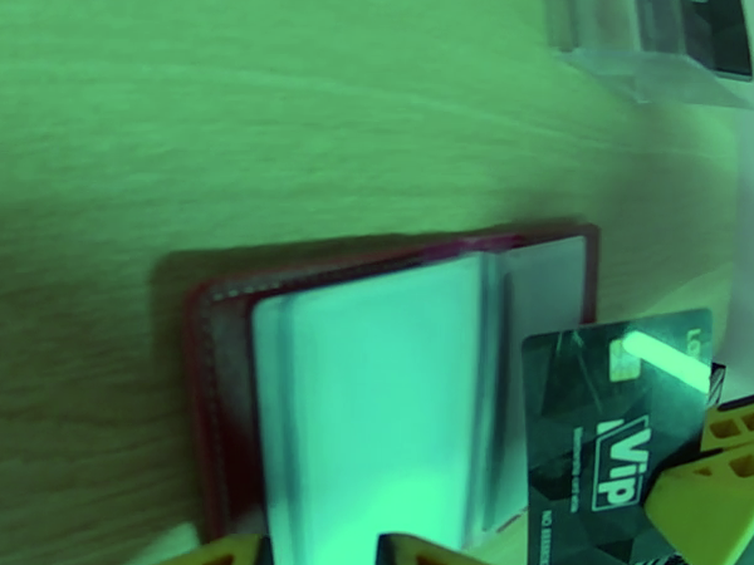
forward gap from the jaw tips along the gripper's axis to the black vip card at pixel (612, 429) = 0.032 m.
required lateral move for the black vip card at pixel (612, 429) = Right.
